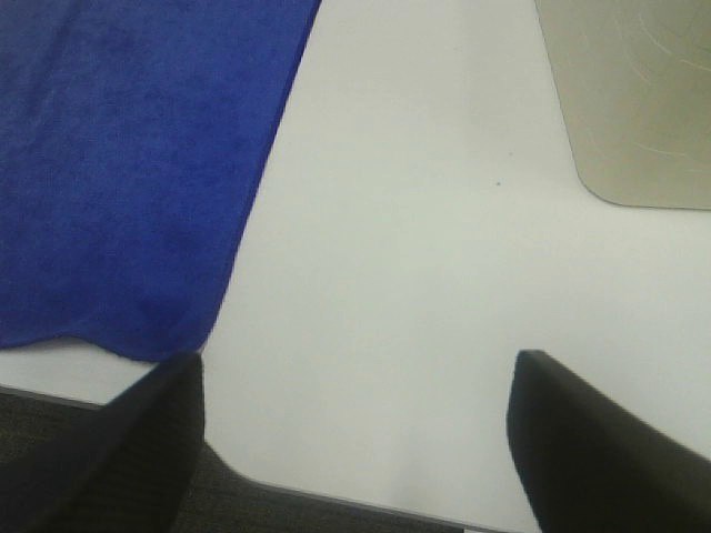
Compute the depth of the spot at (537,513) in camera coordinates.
~10.7 centimetres.
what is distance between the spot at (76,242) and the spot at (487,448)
~29.6 centimetres.
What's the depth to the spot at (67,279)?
~36.4 centimetres.
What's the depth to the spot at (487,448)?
~31.8 centimetres.
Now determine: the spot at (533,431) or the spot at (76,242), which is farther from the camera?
The spot at (76,242).
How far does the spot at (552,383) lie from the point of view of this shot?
~10.0 centimetres.
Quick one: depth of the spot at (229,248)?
~38.3 centimetres.
